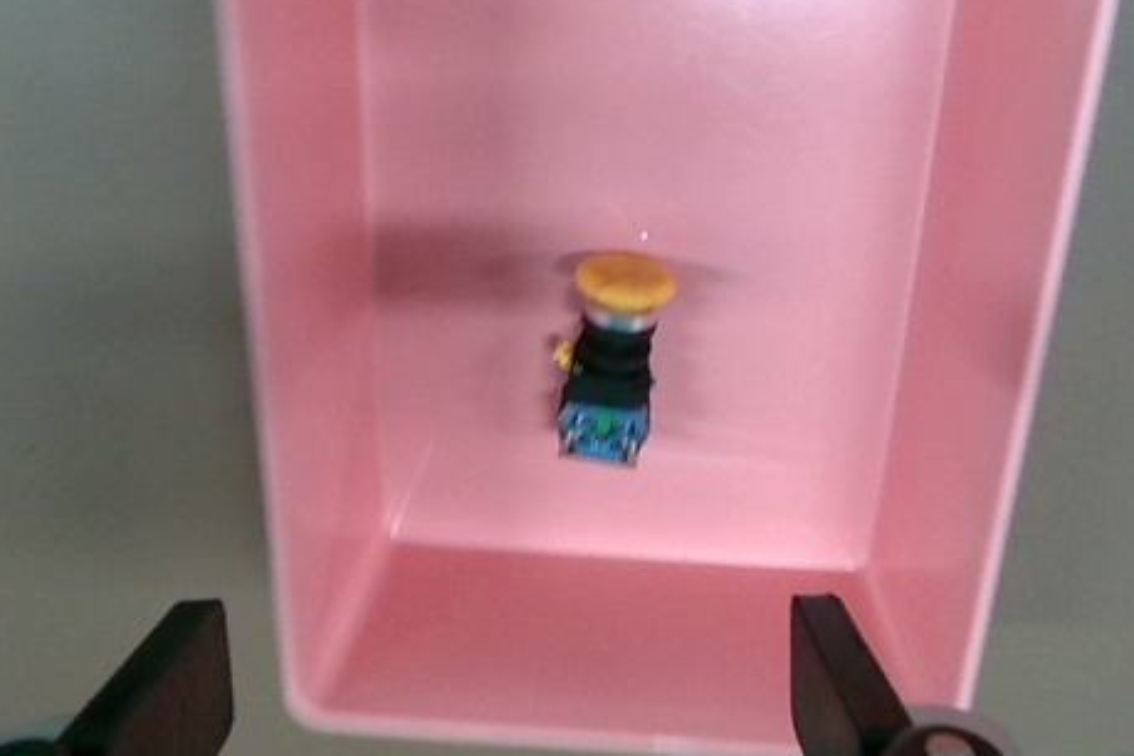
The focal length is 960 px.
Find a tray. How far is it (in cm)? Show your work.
Location: (1051, 164)
Opposite edges: (241, 249), (1061, 265)
Size in the image = sqrt((1061 - 241)**2 + (265 - 249)**2) = 820 px
True size ~ 24.4 cm
Depth = focal length * true size / size in the image = 960 * 24.4 / 820 = 28.6 cm
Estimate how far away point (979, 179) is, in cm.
32.3
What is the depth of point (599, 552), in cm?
43.3
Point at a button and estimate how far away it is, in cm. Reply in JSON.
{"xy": [611, 349], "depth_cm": 36.7}
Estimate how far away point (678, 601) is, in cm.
40.9
